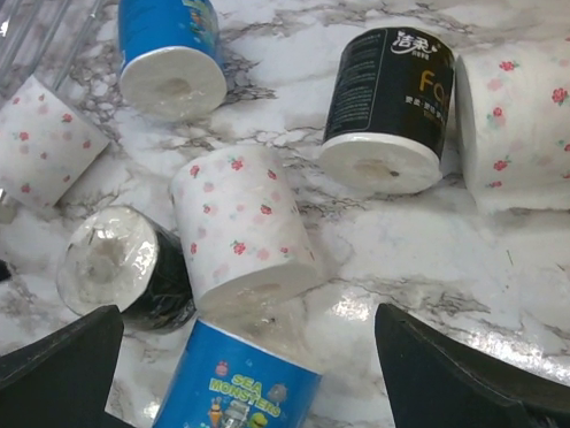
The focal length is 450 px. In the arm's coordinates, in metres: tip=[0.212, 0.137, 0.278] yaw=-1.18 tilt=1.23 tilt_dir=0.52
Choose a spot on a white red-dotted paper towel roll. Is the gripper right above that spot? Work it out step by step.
White red-dotted paper towel roll: at (542, 107)
Where the gripper would land: (364, 372)
Error right in the picture ≈ 0.148 m
Error up in the picture ≈ 0.157 m
Picture right, in the arm's axes = (cos(yaw), sin(yaw)) = (cos(-1.18), sin(-1.18)) = (0.381, -0.925)
Picture up, in the arm's axes = (-sin(yaw), cos(yaw)) = (0.925, 0.381)
Move = error right × picture right + error up × picture up = 0.148 × (0.381, -0.925) + 0.157 × (0.925, 0.381) = (0.202, -0.077) m
Target = tip + move = (0.212, 0.137) + (0.202, -0.077) = (0.414, 0.060) m
Length of the move = √(0.202² + (-0.077)²) = 0.216 m
Lined up (within 0.02 m)? 0.216 ≥ 0.02, so no
